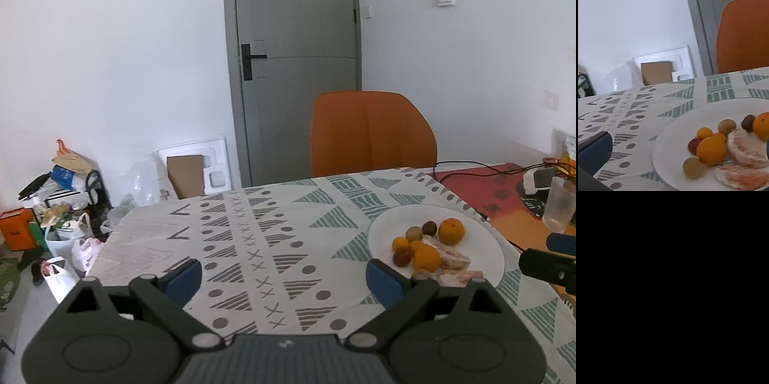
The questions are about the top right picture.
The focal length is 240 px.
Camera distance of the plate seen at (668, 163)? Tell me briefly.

Roughly 30.5 cm.

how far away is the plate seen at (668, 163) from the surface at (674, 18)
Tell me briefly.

~153.3 cm

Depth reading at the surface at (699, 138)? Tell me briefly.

Estimated at 33.8 cm.

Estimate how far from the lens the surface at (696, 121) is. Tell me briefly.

Depth: 37.5 cm.

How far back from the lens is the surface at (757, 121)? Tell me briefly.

Somewhere near 31.4 cm.

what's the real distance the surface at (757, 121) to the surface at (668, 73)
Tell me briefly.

roughly 152.3 cm

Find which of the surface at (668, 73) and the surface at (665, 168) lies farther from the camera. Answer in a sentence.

The surface at (668, 73) lies farther out.

